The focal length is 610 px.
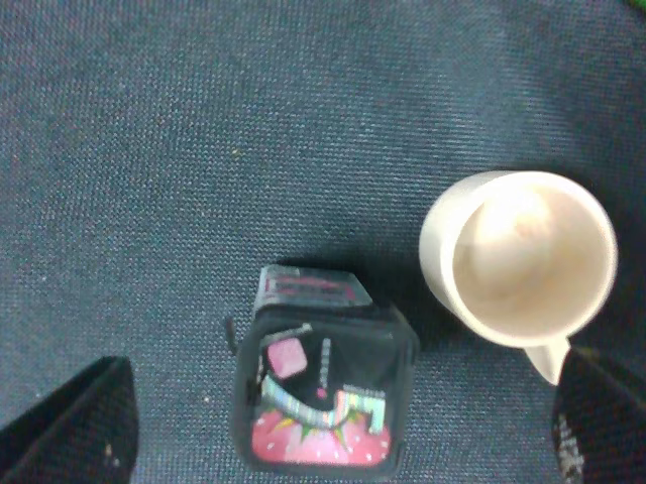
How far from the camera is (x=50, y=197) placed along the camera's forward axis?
21.4 cm

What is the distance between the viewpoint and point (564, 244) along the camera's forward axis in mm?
216

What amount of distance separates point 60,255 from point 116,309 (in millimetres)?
27

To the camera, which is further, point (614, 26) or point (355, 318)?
point (614, 26)

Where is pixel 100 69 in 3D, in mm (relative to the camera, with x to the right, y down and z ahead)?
(-75, -57, 209)

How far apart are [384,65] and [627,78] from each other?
8.7 cm

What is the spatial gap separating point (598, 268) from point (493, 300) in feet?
0.129

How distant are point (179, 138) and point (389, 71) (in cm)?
7.7

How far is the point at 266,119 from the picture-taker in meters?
0.214

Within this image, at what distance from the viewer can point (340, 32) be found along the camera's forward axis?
0.212 meters

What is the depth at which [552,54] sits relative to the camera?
0.217 meters

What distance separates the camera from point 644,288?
23.0cm

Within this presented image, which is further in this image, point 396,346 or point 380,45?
point 380,45

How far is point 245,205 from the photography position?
8.57 inches

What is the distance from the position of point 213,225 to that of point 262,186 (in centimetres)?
2.2

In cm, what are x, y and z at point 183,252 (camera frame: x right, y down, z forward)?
(-4.9, 0.5, 21.9)

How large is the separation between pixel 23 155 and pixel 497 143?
16.5cm

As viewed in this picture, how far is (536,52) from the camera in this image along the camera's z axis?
0.710 feet

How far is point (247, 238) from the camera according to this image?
0.719 ft

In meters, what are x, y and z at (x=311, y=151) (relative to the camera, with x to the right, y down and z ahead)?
(-0.004, -0.031, 0.217)
